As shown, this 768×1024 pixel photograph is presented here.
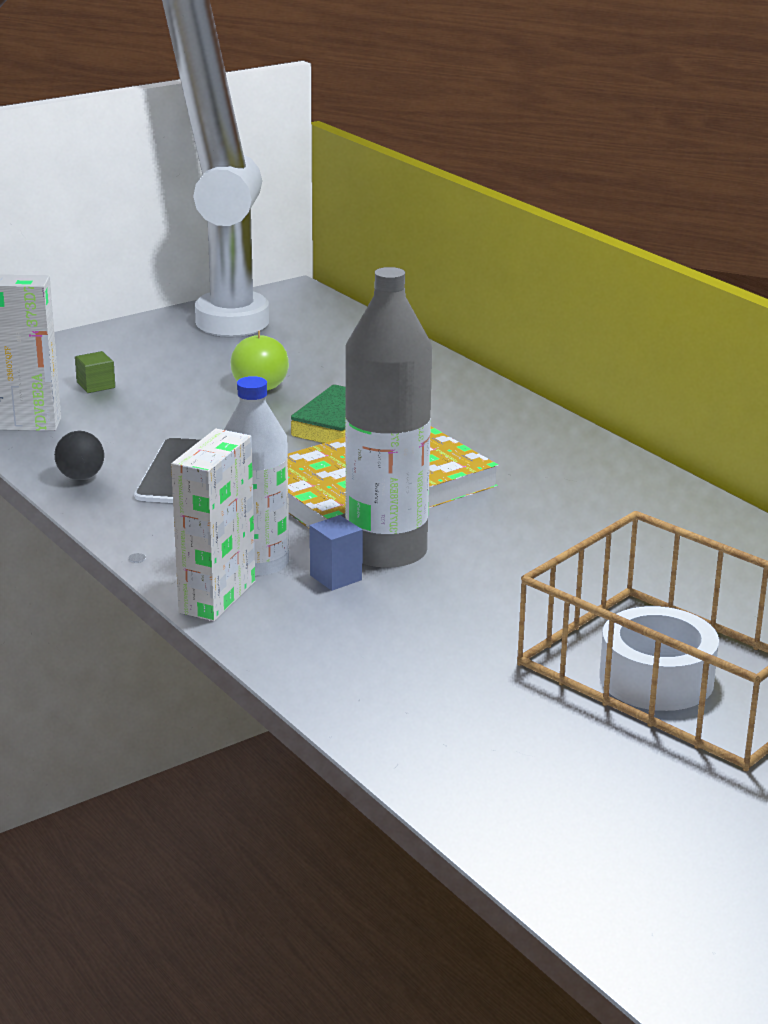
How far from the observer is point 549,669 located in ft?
5.482

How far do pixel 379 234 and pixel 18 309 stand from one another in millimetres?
610

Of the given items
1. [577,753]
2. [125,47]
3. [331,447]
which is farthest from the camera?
[125,47]

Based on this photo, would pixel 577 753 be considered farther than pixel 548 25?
No

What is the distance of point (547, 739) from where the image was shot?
1584 millimetres

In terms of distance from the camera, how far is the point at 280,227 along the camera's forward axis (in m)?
2.601

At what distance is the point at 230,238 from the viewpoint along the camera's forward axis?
239.0 centimetres

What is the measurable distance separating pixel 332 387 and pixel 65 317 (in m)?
0.457

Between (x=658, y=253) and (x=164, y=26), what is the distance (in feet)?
5.457

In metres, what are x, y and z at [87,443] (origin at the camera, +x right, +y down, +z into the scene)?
(-0.337, -0.078, 2.009)

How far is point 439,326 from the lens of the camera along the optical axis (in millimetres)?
2433

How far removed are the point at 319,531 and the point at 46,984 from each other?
0.973m

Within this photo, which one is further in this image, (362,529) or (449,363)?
(449,363)

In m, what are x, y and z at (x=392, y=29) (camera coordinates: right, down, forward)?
(0.025, -1.396, 5.119)

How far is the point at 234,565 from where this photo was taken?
5.831ft

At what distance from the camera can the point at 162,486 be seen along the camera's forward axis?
6.585 ft

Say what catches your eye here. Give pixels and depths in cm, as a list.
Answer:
- block (95,372): 225.1 cm

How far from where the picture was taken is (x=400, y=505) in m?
1.831
